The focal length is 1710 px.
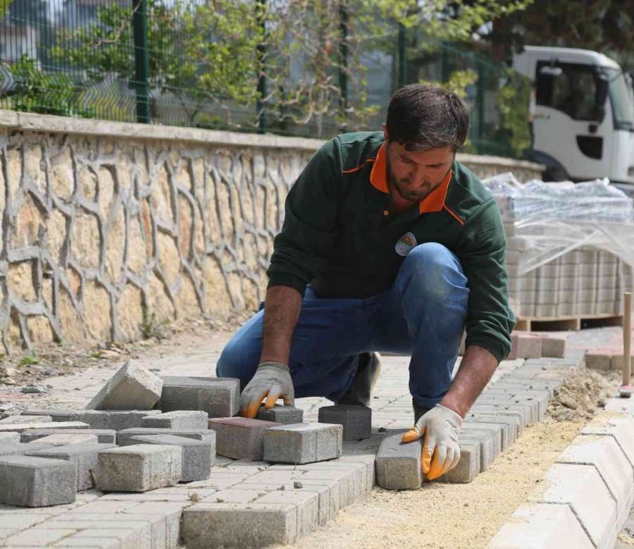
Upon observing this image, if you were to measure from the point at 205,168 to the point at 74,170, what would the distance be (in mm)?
3101

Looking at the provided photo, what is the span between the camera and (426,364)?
6.85m

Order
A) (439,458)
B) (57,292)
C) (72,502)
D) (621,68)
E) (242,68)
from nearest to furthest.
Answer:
1. (72,502)
2. (439,458)
3. (57,292)
4. (242,68)
5. (621,68)

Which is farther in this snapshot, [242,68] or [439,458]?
[242,68]

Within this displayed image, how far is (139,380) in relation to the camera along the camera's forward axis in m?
6.55

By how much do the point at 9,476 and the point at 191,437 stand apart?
3.09 ft

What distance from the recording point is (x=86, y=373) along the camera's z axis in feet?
34.9

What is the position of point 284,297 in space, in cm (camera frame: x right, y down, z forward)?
(-13, 9, 690)

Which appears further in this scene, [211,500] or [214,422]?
[214,422]

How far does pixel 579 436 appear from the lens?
7.14 meters

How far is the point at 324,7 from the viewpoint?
61.8 feet

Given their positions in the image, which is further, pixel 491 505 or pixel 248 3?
pixel 248 3

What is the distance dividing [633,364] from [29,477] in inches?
268

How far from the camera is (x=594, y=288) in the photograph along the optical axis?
51.1ft

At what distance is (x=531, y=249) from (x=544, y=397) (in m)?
5.51

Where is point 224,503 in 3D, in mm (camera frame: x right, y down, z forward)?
(-272, 671, 5020)

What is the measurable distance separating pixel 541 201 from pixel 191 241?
119 inches

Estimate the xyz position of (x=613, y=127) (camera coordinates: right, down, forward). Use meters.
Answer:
(5.47, -2.71, 31.52)

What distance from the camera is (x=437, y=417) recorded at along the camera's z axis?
20.3 ft

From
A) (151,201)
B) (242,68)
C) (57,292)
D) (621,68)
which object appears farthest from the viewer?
(621,68)

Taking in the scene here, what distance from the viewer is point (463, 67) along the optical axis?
26.1 meters

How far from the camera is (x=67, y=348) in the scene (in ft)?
37.2

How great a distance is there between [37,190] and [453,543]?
6683 mm
